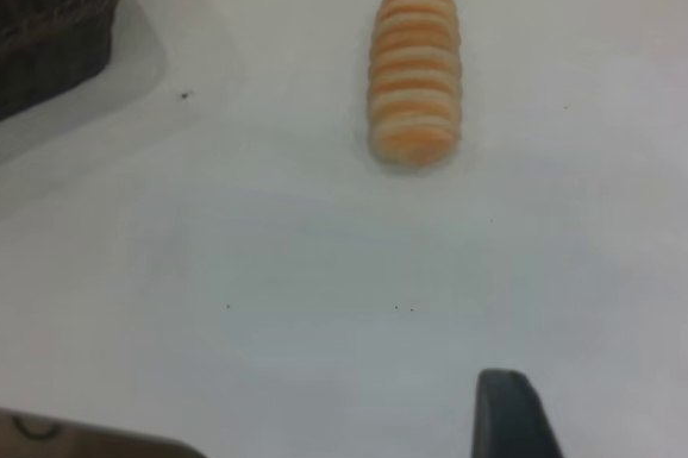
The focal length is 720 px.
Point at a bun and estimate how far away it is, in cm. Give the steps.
Position in the image: (412, 75)
Opposite edges: (368, 76), (461, 76)
Size in the image = 461 - 368 = 93 px
Physical size ≈ 6.3 cm
Distance = focal length * physical size / size in the image = 720 * 6.3 / 93 = 48.8 cm
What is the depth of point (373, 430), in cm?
42.3
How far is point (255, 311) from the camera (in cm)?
45.7
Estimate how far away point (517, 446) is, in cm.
9.7
